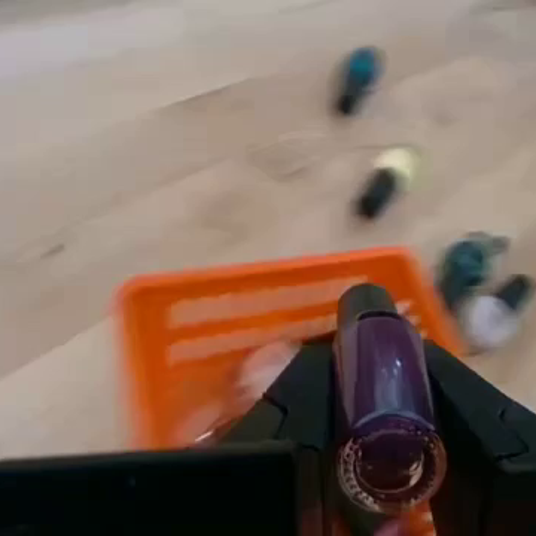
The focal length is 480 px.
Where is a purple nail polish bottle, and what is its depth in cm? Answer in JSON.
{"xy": [381, 386], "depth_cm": 7.4}
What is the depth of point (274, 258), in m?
0.242
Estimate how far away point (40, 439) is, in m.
0.170
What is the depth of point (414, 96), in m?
0.353
